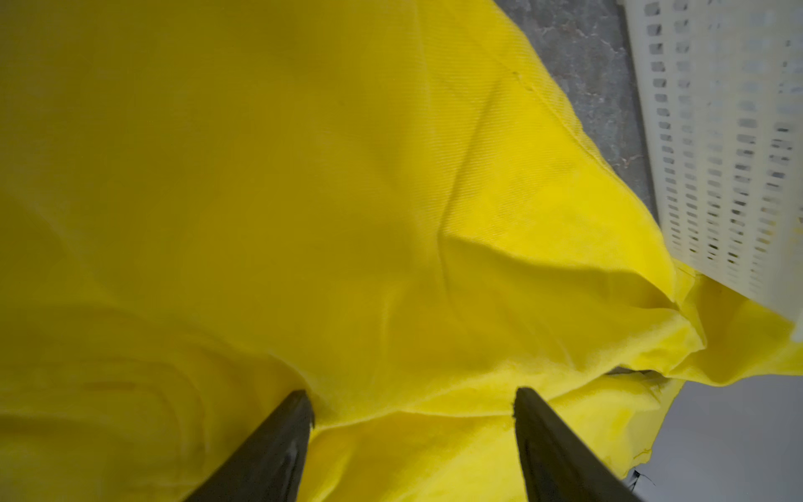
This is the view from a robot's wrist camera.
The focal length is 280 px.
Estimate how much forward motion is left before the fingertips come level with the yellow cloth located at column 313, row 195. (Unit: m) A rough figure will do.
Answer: Approximately 0.03 metres.
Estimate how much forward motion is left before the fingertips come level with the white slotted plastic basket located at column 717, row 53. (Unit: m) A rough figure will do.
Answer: Approximately 0.10 metres.
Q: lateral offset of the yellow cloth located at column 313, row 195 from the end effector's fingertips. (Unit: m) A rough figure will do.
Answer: Left 0.03 metres.
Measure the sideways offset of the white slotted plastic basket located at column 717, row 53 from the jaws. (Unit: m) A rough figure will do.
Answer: Right 0.15 metres.
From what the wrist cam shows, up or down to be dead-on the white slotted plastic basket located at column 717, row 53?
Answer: Up.
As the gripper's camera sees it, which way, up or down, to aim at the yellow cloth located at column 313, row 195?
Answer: Up.
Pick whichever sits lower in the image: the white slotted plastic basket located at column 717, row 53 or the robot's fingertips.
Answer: The robot's fingertips.
